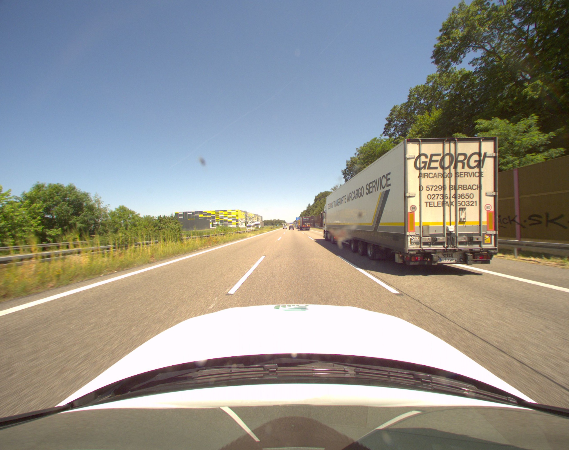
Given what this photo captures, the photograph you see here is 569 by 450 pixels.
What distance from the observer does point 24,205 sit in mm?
25899

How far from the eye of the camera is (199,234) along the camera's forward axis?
60.4ft

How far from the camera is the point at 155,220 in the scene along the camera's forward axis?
5520 centimetres

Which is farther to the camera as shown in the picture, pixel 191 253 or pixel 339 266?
pixel 191 253

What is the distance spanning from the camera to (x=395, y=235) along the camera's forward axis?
6684mm

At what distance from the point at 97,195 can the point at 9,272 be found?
145 feet

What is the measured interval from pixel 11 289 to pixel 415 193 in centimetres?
1032

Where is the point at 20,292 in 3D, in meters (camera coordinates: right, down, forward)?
(-6.51, 1.64, 5.17)

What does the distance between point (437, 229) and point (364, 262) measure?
3980 millimetres

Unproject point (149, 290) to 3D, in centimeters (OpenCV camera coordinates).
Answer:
(-334, 158, 511)

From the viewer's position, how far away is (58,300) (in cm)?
464

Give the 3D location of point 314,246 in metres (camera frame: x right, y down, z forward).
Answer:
(1.78, 1.57, 14.81)

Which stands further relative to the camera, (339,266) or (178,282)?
(339,266)

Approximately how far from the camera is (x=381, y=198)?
7753 mm

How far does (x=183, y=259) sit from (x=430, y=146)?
10.4m

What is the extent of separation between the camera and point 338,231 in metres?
14.9

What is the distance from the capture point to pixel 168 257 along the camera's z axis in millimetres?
11054

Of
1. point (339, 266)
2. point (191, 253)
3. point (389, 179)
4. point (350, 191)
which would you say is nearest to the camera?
point (389, 179)

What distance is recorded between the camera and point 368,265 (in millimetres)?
7745

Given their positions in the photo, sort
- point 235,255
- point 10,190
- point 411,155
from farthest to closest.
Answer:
1. point 10,190
2. point 235,255
3. point 411,155

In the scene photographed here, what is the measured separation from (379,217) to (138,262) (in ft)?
32.7

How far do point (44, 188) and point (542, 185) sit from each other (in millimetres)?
51486

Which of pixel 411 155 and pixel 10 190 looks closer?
pixel 411 155
